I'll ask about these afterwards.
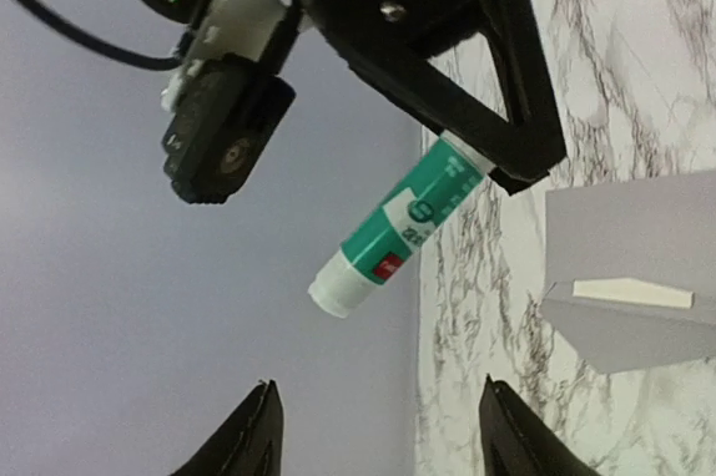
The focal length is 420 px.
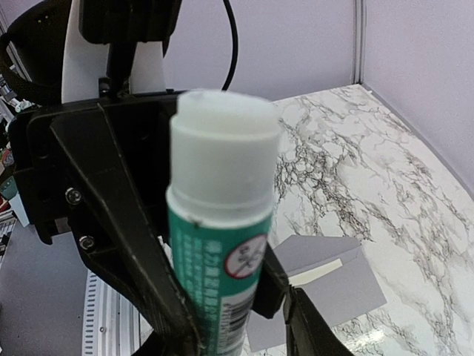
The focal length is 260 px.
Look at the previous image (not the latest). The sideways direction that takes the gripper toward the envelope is right.
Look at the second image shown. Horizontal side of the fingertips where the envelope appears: right
